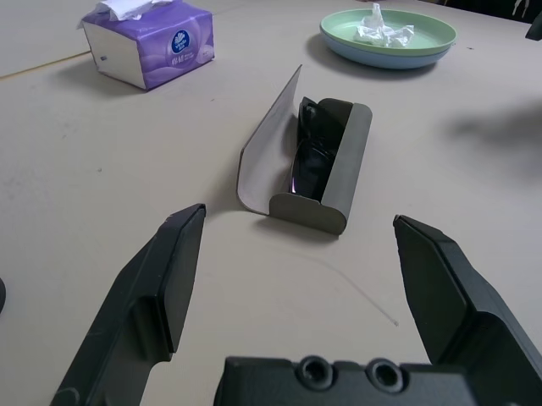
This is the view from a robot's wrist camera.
range delta pixel (381,205) minus pixel (223,292):
6.3 centimeters.
d(pixel (381,205), pixel (393,13)):
43.3 centimeters.
pixel (15,285) depth:
20.8 centimeters.
depth of pixel (222,14):
57.3 centimeters.
pixel (393,13) camera range:
54.8 centimeters.
